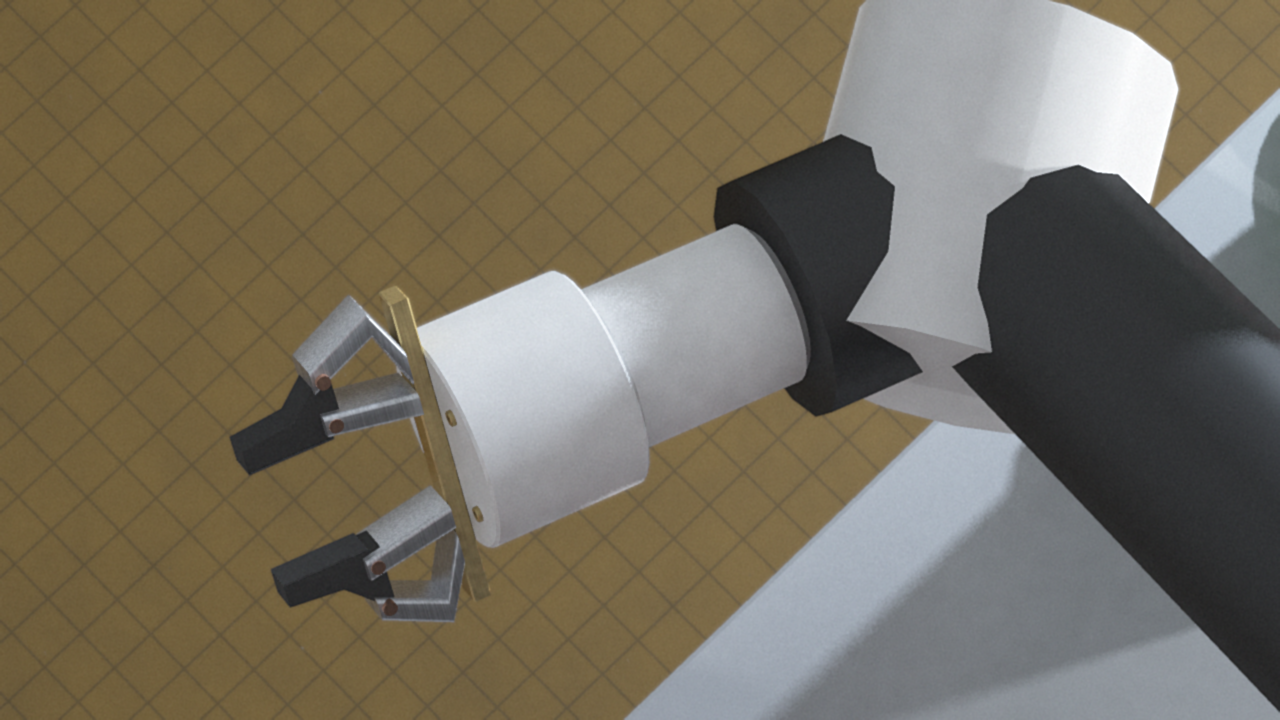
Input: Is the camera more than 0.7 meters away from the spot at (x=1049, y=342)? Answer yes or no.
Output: Yes
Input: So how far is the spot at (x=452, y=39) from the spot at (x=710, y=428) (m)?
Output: That's roughly 0.27 meters.
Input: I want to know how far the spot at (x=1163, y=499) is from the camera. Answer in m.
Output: 1.27 meters from the camera.
